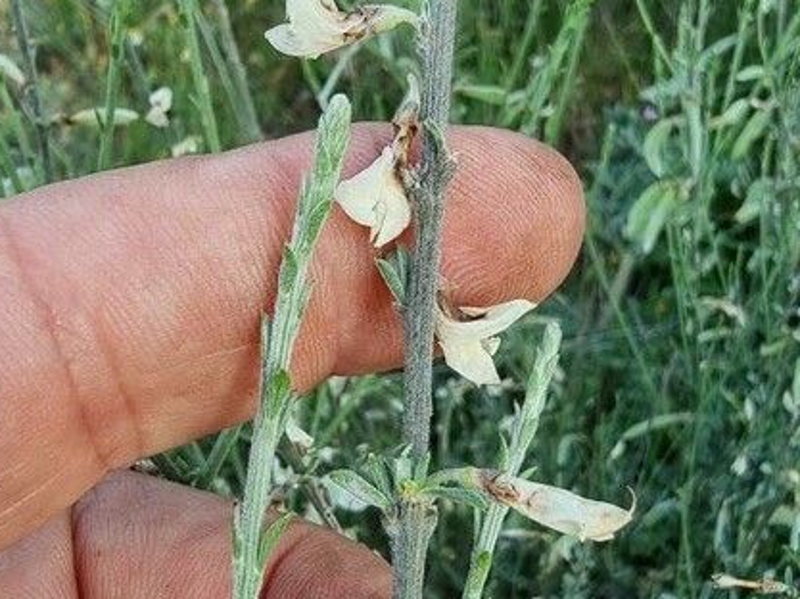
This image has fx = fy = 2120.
Give me the direct distance from the white flower at column 384, row 181 to the grey-green foliage at column 258, row 488. Measure in centimetres.

2.8cm

Work out how long the white flower at column 384, row 181 is. Measure in centimetres.

1.4cm

Along the viewing direction, how far away is the white flower at column 384, row 181? Measure in centimetres.

17.8cm

